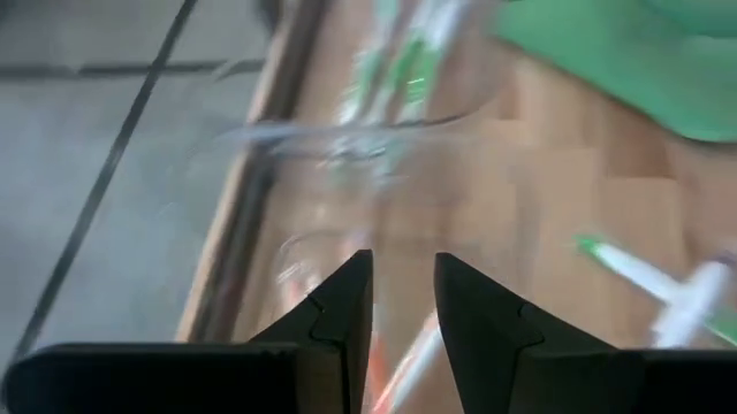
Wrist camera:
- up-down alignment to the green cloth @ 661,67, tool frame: Up: 6 centimetres
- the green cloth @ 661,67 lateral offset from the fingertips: Right: 18 centimetres
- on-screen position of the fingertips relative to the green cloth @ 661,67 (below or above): Below
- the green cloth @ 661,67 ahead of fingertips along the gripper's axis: 17 centimetres
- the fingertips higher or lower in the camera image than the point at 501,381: Higher
